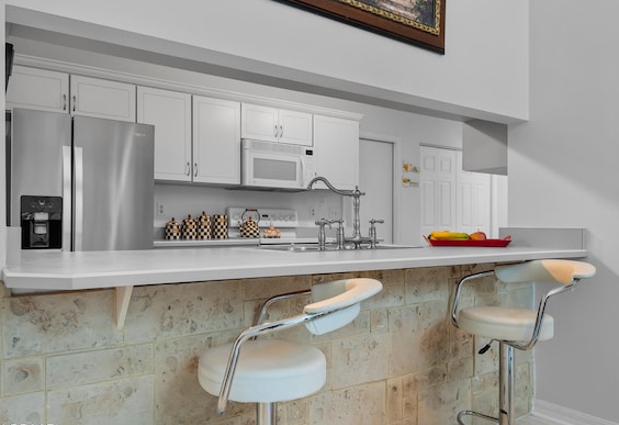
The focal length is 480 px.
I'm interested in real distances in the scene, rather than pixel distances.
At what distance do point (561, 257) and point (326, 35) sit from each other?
1.55 metres

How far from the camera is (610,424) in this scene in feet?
7.94

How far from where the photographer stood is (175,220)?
4.31 m

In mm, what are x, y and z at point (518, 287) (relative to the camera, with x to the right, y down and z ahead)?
(1193, 426, 2750)

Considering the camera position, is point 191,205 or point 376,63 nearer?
point 376,63

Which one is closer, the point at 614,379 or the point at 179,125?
the point at 614,379

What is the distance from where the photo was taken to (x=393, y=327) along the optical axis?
7.03 ft

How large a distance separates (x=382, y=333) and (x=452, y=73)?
1307 mm

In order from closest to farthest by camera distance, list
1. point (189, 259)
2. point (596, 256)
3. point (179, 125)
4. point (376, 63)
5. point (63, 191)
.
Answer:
point (189, 259) < point (376, 63) < point (596, 256) < point (63, 191) < point (179, 125)

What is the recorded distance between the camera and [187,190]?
14.5 ft

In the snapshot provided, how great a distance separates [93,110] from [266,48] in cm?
238

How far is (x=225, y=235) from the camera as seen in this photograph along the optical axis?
446 cm

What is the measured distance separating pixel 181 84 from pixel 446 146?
11.5 feet

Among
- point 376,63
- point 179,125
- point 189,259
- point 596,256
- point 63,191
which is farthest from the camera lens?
point 179,125

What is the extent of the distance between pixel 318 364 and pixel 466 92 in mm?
1701

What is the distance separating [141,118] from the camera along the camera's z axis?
3.88 metres

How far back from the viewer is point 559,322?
2.70m

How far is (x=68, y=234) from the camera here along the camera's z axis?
311 cm

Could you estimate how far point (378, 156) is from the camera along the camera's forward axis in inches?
218

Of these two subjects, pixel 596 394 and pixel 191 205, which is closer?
pixel 596 394

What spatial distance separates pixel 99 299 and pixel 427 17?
1.86m

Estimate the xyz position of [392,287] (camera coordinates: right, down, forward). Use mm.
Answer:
(367, 330, 2138)

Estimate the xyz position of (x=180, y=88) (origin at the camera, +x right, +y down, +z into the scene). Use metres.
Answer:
(-1.08, -1.04, 4.06)
